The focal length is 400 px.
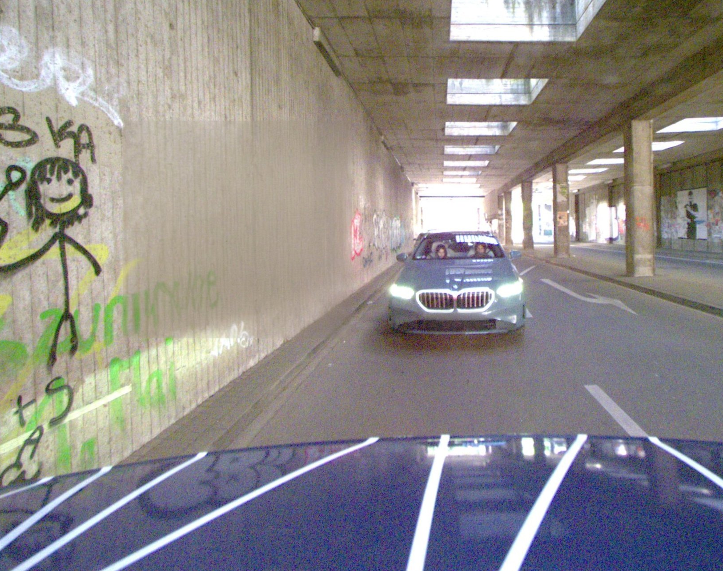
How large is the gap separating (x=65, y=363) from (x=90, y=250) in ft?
2.14

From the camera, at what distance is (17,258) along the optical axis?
8.01 feet

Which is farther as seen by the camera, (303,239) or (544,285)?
(544,285)

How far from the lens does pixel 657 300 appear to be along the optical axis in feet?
23.8

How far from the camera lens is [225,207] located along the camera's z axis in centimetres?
428

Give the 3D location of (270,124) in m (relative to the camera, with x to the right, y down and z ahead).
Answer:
(-1.10, -2.02, 5.20)

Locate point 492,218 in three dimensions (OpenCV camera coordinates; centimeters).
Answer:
(1284, -643, 3744)

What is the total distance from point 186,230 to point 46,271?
1244 millimetres

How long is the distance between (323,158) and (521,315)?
180 inches

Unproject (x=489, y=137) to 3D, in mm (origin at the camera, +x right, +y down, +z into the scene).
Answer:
(4623, -5319, 13521)

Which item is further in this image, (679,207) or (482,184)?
(482,184)

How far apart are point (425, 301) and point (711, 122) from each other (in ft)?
48.5

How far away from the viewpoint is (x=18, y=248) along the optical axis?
2.45 metres

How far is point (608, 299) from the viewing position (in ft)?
26.3

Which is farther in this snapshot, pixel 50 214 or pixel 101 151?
pixel 101 151

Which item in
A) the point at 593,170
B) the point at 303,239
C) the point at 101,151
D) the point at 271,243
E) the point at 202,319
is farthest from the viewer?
the point at 593,170

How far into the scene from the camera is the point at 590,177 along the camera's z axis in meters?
24.8

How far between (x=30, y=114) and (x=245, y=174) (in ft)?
7.55

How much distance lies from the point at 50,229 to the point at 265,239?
2706 mm

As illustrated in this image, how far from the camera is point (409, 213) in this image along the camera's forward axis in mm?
25860

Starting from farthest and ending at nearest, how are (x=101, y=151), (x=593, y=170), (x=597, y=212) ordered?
(x=597, y=212)
(x=593, y=170)
(x=101, y=151)

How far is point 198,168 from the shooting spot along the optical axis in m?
3.87

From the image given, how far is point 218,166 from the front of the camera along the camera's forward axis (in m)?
4.15
